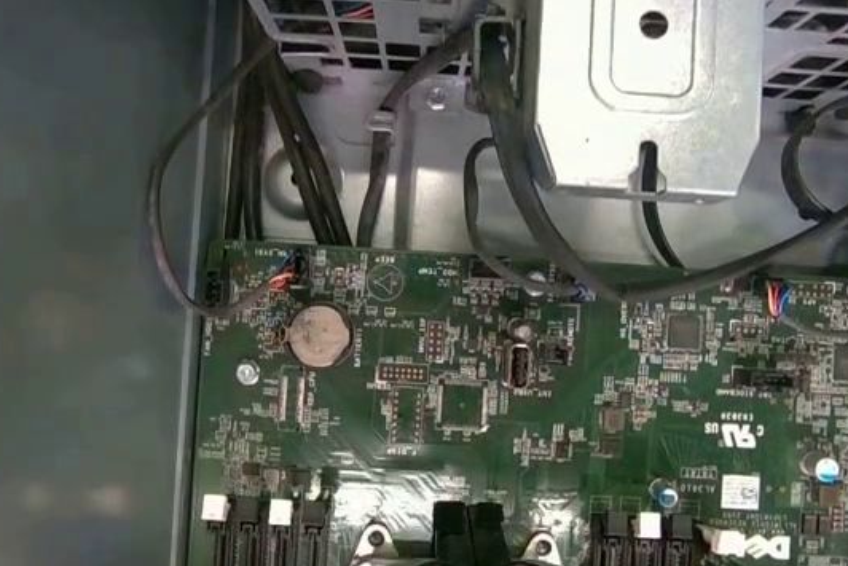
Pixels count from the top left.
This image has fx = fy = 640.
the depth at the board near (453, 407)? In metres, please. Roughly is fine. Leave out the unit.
0.21
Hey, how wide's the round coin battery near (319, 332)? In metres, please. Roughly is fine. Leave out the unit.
0.02
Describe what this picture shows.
The inside of a computer case, with a green Dell circuit board holding a coin battery, chips and slots, and black cables running below perforated metal parts.
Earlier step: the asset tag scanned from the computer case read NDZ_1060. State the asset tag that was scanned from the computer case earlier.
NDZ_1060
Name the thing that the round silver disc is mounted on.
the green circuit board
